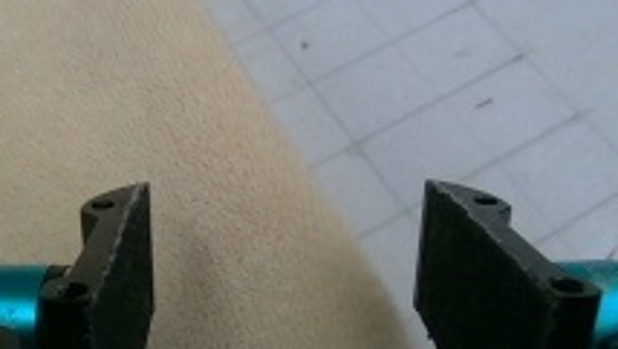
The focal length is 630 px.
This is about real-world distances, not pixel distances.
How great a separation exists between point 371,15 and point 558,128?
2.02 inches

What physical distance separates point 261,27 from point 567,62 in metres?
0.073

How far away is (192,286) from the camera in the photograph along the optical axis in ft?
0.357

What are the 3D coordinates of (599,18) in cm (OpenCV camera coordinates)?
(6.9, -3.8, 16.6)

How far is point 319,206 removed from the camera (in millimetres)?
137

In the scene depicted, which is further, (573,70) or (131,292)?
(573,70)

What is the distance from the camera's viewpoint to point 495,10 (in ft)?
0.543

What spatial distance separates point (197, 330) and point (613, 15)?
12.9 cm

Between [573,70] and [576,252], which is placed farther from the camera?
[573,70]

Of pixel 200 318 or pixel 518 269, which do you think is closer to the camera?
pixel 518 269

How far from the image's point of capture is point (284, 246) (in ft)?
0.378

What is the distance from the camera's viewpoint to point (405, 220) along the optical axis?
137mm

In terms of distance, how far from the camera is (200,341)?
0.334ft

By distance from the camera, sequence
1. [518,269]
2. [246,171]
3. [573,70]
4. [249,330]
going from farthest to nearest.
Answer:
[573,70] → [246,171] → [249,330] → [518,269]

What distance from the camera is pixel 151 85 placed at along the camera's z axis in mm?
149

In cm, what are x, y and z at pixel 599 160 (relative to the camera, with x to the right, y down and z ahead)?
(6.2, -0.3, 14.7)

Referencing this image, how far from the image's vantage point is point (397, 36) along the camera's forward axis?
0.160 metres

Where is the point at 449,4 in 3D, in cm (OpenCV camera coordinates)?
(3.4, -4.2, 16.5)

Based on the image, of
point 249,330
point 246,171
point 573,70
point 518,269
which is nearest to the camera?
point 518,269

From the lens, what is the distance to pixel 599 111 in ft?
0.502

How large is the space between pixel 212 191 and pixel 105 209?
3.4 centimetres

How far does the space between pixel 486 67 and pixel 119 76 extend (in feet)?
0.287

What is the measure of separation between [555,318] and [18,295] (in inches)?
2.47
